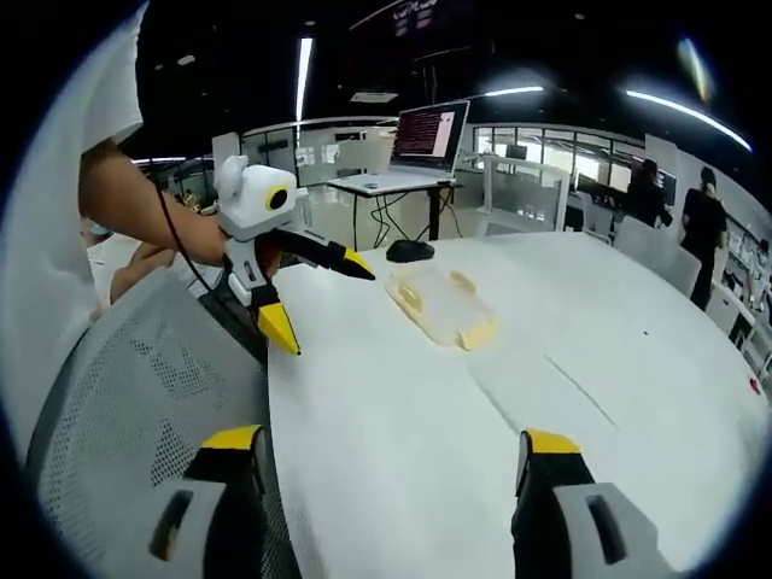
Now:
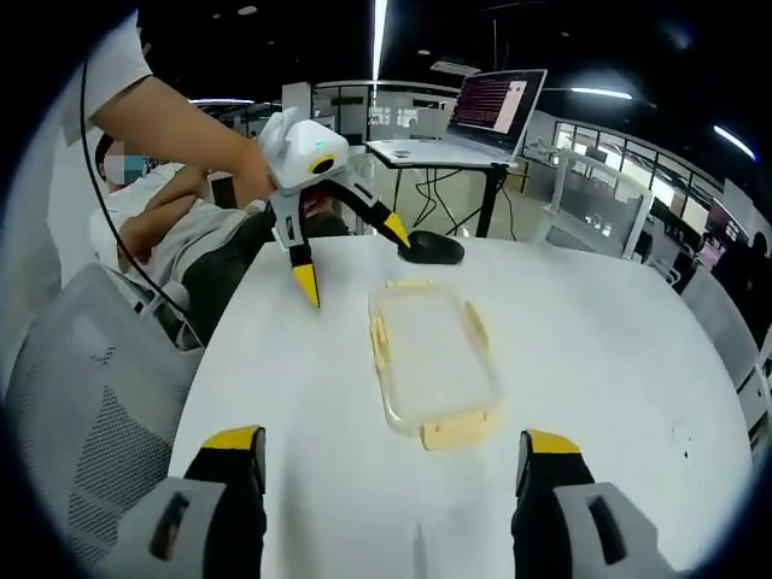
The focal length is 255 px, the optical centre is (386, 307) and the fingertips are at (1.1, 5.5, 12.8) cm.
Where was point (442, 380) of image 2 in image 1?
[455, 315]
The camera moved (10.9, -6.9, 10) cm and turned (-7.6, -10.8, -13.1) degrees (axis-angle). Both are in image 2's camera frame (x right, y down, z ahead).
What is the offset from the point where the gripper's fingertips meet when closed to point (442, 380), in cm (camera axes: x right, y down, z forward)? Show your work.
In image 1: (455, 315)
Lens distortion: small
With the camera's turn undone = (455, 315) rotated by (7.6, 10.8, 13.1) degrees = (510, 303)
Parallax in y = 303 - 380 = -77 px
Pixels from centre = 303 - 307 = -4 px
Depth = (focal length × move down - pixels from centre × move ahead) / parallax = (255 × (-6.9) - (-4) × 10) / (-77) = (-1759.5 - (-40)) / (-77) = -1719.5 / (-77) = 22.3 cm
Right of the camera ≈ 5.0 cm
Down from the camera ≈ 6.7 cm
From the fingertips = (right, down, depth) - fingertips = (5.0, 6.7, 22.3) - (1.1, 5.5, 12.8) = (3.9, 1.2, 9.5) cm
Would the fingertips close on that exact spot? no
